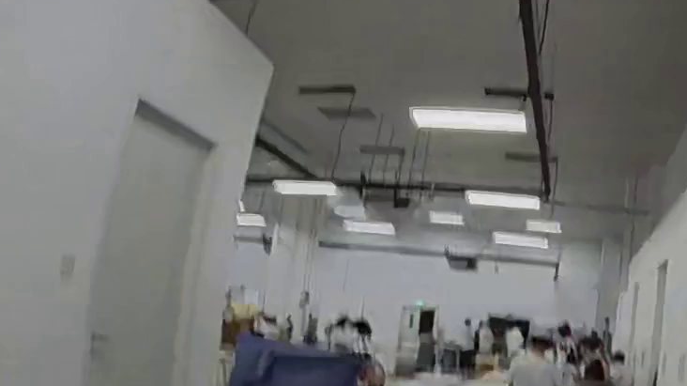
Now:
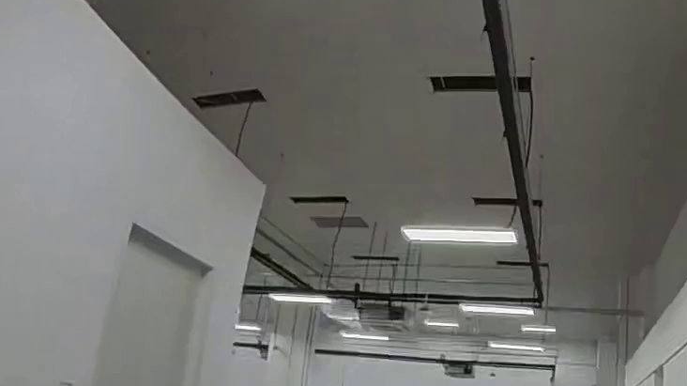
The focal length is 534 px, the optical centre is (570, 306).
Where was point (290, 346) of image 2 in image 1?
[294, 239]
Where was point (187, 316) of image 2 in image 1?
[191, 193]
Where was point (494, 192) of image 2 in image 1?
[505, 82]
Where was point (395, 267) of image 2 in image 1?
[401, 159]
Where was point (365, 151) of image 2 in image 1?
[375, 40]
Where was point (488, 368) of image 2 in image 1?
[492, 263]
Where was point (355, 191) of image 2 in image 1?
[363, 80]
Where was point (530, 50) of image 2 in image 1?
out of view
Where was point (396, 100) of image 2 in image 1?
out of view
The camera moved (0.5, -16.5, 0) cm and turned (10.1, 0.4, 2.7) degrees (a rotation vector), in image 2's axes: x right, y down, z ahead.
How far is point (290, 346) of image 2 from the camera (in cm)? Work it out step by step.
Same point in image 1: (294, 239)
Lens distortion: too large to triangulate
Estimated depth ≈ 713.8 cm
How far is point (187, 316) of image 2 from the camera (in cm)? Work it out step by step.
Same point in image 1: (191, 193)
Lens distortion: too large to triangulate
Estimated depth ≈ 287.4 cm
